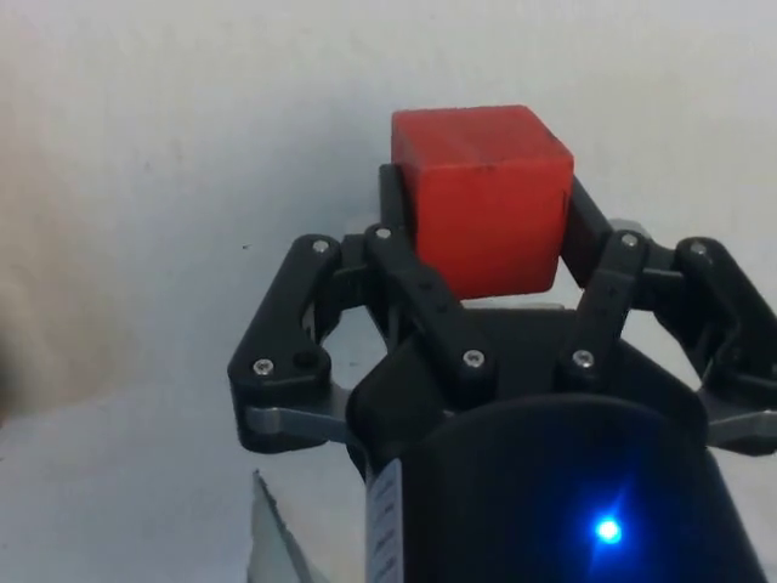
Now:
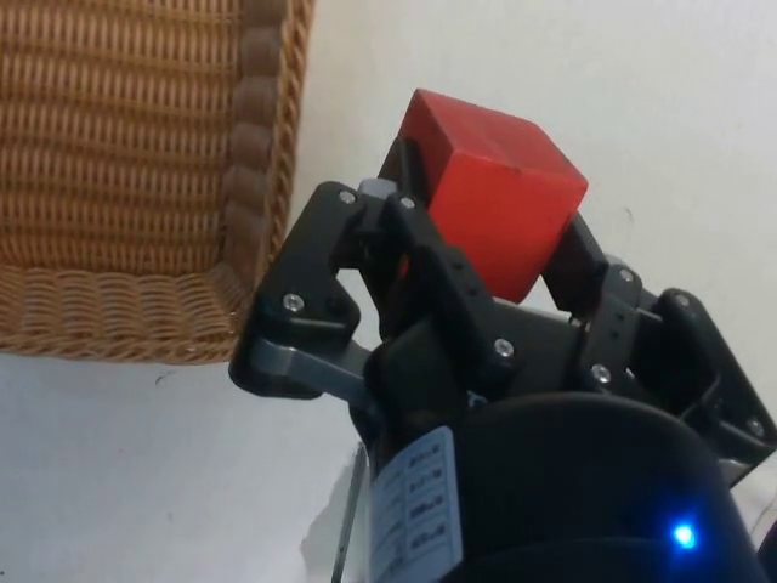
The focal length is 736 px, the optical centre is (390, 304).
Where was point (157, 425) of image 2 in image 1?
[20, 516]
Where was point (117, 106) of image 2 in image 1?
out of view
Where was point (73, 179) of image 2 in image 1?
out of view
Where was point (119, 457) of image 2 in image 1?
[4, 555]
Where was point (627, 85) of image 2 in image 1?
out of view
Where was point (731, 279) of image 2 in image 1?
[629, 143]
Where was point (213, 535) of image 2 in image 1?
out of view
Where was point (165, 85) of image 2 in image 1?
out of view
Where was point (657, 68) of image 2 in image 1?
out of view
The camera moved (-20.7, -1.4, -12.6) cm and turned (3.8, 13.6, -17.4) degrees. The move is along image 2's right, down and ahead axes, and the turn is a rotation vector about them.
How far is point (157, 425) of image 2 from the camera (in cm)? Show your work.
In image 1: (20, 516)
Lens distortion: small
With the camera's turn undone = (20, 516) rotated by (-3.8, -13.6, 17.4) degrees = (-311, 438)
Disparity in x = -311 - 157 = -468 px
Pixels from centre = -311 - 390 = -701 px
Depth = (focal length * move right - pixels from centre * move ahead) / disparity = (736 * (-20.7) - (-701) * (-12.6)) / (-468) = (-15235.2 - 8832.6) / (-468) = -24067.8 / (-468) = 51.4 cm
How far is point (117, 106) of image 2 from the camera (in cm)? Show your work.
In image 1: out of view, so can't triangulate
Estimated depth ~ 39.6 cm
